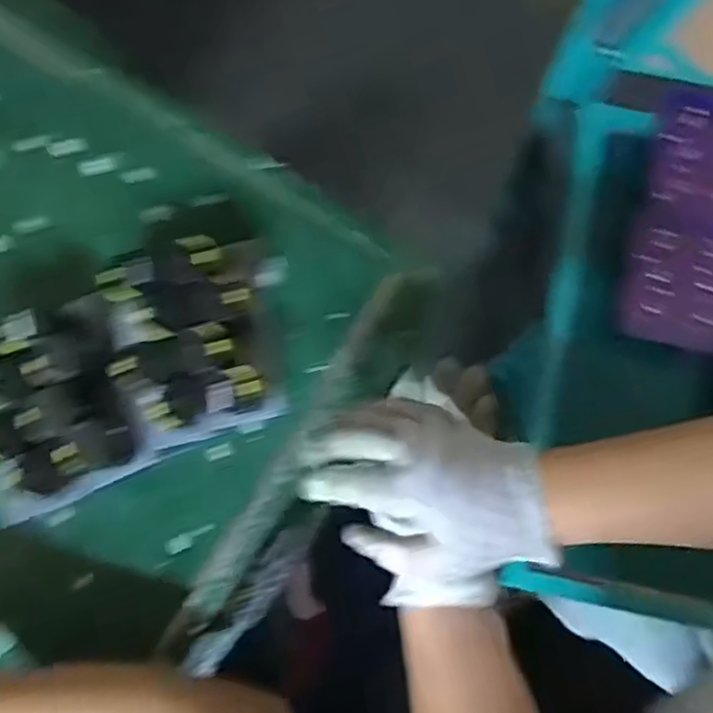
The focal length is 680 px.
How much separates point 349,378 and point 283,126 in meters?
0.646

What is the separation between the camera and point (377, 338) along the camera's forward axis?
52.9 centimetres

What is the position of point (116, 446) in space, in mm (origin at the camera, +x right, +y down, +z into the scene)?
(-172, 64, 498)

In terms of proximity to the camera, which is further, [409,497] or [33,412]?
[33,412]

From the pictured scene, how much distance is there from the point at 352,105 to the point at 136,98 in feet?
1.738

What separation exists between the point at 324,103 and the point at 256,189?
55.9 centimetres

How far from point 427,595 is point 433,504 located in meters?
0.084

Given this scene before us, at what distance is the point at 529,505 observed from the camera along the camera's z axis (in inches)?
15.01

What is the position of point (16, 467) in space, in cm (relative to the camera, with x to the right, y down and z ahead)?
(-22.7, 7.4, 46.6)

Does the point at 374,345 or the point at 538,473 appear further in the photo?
the point at 374,345

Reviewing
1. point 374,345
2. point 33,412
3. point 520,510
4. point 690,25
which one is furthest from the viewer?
point 690,25

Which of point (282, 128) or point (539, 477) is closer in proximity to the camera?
point (539, 477)

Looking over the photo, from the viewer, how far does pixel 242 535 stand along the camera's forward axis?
501 millimetres

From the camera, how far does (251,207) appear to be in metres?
0.528

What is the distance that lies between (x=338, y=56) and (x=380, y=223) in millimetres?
256

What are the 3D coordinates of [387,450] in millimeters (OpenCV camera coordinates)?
(18, 55, 399)

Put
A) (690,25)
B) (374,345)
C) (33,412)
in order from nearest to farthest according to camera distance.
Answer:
1. (33,412)
2. (374,345)
3. (690,25)

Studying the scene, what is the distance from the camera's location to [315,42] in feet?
3.293

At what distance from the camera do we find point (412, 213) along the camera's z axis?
1.085 metres

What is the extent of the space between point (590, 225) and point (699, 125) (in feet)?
0.497

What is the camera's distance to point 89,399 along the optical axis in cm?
48.6

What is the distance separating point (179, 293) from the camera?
0.461 meters

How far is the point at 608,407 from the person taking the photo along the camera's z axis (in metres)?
0.940
